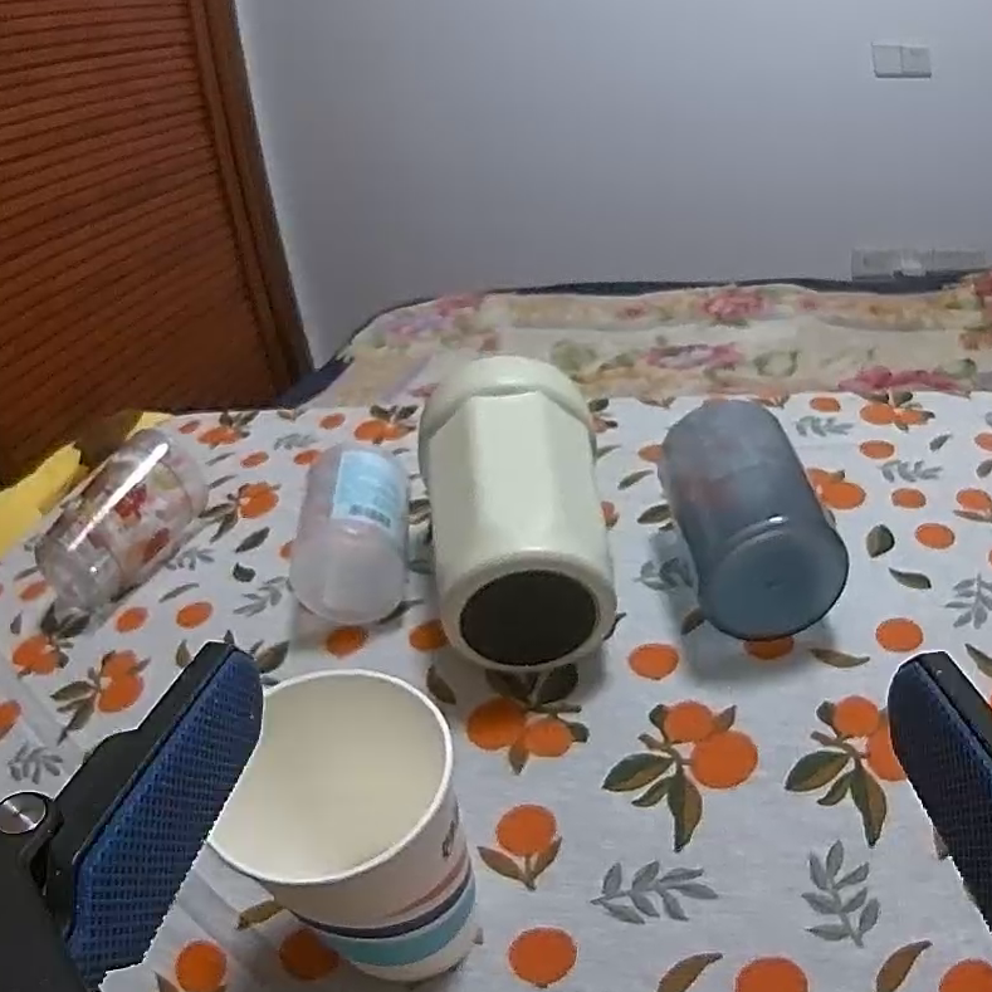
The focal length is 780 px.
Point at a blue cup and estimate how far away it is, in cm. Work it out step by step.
Location: (753, 521)
Endpoints: (681, 539), (819, 499)
Apparent size = √((819 - 681)² + (539 - 499)²) = 144 px
Physical size ≈ 5.9 cm
Depth = focal length · physical size / apparent size = 780 · 5.9 / 144 = 32.0 cm
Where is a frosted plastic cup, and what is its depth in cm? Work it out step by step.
Location: (352, 528)
Endpoints: (294, 536), (409, 536)
Apparent size = 409 - 294 = 115 px
Physical size ≈ 5.3 cm
Depth = focal length · physical size / apparent size = 780 · 5.3 / 115 = 35.9 cm
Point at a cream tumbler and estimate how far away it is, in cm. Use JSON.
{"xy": [514, 511], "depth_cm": 29.2}
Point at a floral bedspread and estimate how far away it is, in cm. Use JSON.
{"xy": [846, 327], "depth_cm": 128.0}
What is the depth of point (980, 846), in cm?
7.4
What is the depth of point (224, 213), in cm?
128.4
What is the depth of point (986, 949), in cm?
17.1
